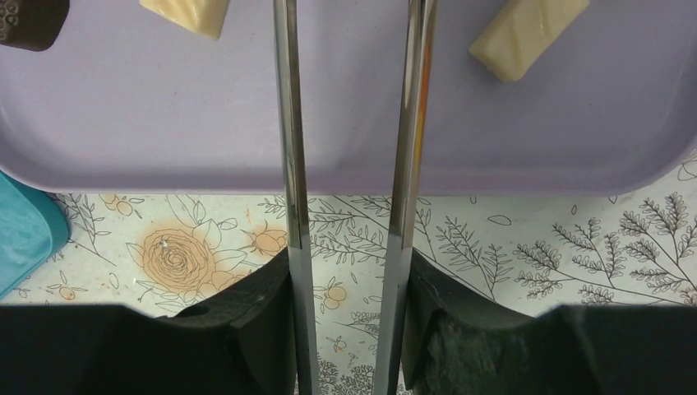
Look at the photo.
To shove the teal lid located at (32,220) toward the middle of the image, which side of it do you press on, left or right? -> Left
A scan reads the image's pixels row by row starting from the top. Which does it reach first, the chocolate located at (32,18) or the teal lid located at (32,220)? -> The chocolate
